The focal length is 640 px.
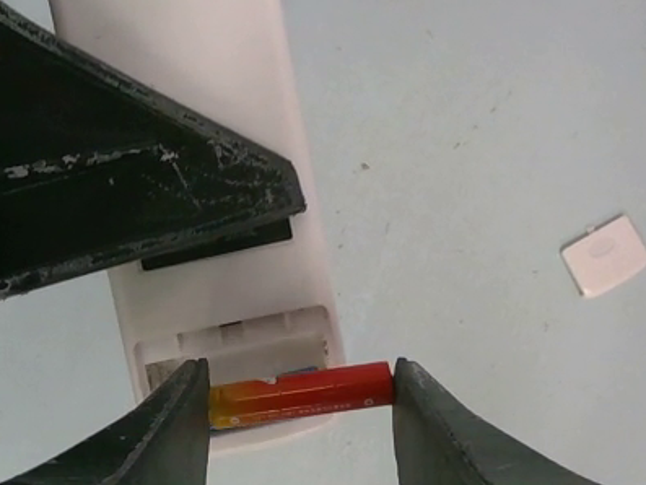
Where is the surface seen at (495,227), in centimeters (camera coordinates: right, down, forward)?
(10.2, -0.9, 38.1)

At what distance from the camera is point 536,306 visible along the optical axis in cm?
38.2

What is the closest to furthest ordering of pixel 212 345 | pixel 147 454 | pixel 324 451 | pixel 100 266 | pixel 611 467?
pixel 147 454, pixel 100 266, pixel 212 345, pixel 324 451, pixel 611 467

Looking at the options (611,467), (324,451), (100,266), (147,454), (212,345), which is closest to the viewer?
(147,454)

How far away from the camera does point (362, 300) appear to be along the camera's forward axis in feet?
1.193

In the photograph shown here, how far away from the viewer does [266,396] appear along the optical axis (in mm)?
141

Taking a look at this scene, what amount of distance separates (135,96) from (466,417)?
0.316ft

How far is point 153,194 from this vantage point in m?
0.144

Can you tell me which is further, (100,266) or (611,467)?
(611,467)

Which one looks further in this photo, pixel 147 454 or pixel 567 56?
pixel 567 56

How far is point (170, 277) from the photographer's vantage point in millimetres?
153

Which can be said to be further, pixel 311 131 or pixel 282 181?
pixel 311 131

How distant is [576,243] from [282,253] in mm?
280

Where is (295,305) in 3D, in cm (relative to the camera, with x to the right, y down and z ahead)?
(-0.7, 1.6, 15.9)

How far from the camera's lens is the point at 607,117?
15.68 inches

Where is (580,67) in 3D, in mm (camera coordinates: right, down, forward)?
(155, -105, 397)

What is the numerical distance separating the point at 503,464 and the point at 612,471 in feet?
1.165

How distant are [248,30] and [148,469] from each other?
0.353ft

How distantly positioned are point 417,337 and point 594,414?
0.124 m

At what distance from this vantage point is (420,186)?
1.227 ft

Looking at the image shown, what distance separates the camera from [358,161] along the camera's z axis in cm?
36.8

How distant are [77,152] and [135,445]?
0.245 feet

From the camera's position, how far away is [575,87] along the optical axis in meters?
0.396
